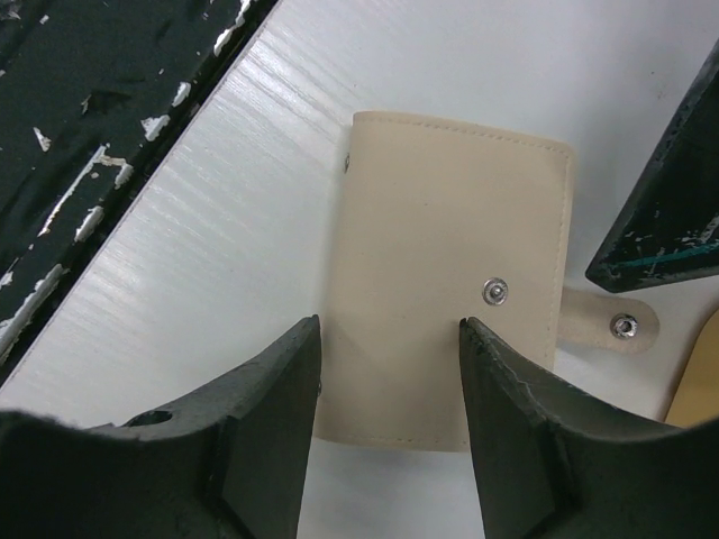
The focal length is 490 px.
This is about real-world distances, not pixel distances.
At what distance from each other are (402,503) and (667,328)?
5.69 inches

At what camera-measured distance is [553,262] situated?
15.6 cm

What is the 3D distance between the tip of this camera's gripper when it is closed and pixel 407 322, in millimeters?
7

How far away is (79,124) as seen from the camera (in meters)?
0.142

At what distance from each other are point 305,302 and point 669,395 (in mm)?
179

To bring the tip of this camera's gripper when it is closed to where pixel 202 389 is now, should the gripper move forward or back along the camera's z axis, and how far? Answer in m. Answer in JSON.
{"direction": "back", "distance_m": 0.056}

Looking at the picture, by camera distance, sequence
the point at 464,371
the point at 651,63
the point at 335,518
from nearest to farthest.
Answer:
the point at 464,371, the point at 335,518, the point at 651,63

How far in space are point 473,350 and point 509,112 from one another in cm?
10.6

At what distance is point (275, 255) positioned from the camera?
161mm

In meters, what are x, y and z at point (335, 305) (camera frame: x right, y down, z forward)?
(-0.007, 0.011, 0.152)

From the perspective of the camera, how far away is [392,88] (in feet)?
0.551

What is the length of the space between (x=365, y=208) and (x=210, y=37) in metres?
0.069

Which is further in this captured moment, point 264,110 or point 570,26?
point 570,26

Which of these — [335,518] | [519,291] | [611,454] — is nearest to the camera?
[611,454]

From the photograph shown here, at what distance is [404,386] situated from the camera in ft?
0.505

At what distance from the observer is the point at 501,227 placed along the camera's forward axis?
6.03 inches

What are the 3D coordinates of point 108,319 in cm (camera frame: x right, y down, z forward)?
(-7.4, 1.5, 14.9)

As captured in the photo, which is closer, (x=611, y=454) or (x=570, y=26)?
(x=611, y=454)

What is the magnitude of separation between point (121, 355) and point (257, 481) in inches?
3.51

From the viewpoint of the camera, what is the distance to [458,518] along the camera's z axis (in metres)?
0.190

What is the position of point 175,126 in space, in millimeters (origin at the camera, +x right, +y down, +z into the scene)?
(-55, -43, 149)

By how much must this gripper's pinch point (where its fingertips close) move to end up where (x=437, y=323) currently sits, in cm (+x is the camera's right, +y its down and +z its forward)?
(1.6, 0.0, 0.4)

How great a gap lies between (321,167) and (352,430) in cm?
8.6

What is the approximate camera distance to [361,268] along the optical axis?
0.495ft

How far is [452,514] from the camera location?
0.621ft

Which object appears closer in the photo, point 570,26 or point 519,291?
point 519,291

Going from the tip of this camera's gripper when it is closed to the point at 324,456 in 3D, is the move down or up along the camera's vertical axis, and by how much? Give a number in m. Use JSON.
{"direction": "down", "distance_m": 0.049}
